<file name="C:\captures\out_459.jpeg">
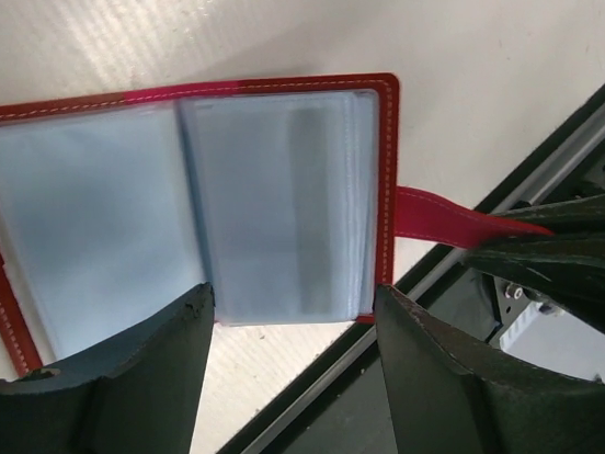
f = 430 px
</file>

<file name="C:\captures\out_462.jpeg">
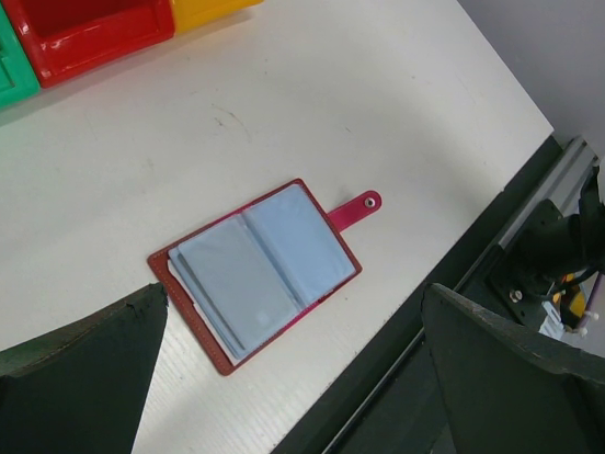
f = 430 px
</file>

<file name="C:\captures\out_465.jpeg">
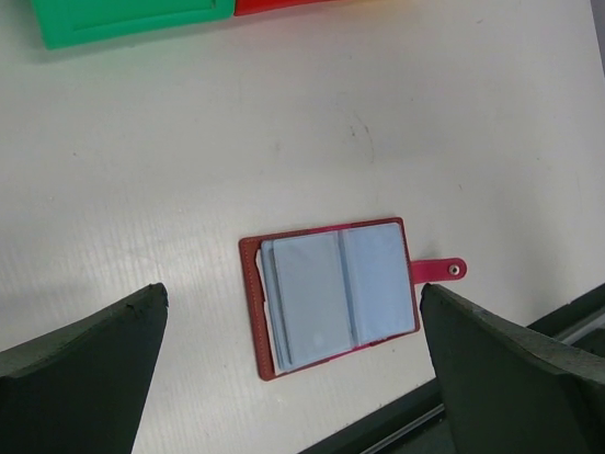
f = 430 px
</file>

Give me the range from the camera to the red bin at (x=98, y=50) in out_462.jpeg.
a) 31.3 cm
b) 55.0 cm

a) 31.3 cm

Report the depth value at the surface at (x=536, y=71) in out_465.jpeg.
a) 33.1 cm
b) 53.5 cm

b) 53.5 cm

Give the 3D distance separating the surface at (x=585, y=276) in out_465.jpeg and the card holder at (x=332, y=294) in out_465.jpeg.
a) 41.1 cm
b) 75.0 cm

a) 41.1 cm

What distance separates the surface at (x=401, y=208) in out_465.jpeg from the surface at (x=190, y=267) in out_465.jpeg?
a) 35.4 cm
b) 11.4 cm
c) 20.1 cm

c) 20.1 cm

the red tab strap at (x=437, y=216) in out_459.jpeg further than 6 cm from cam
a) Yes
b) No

a) Yes

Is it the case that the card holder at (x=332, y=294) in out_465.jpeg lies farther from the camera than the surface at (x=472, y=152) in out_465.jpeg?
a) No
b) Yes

a) No

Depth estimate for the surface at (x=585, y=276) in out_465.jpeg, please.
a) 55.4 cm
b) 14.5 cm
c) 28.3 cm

a) 55.4 cm

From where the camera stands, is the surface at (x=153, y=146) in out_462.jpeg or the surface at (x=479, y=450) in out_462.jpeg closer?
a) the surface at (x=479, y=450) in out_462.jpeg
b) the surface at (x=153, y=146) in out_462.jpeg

a) the surface at (x=479, y=450) in out_462.jpeg

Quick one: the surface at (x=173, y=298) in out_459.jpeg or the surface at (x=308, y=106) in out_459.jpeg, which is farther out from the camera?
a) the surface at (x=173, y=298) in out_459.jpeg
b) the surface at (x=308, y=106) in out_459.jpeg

a) the surface at (x=173, y=298) in out_459.jpeg

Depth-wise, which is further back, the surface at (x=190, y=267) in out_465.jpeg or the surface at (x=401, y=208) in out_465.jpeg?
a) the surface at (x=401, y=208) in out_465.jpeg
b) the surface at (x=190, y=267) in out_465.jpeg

a) the surface at (x=401, y=208) in out_465.jpeg

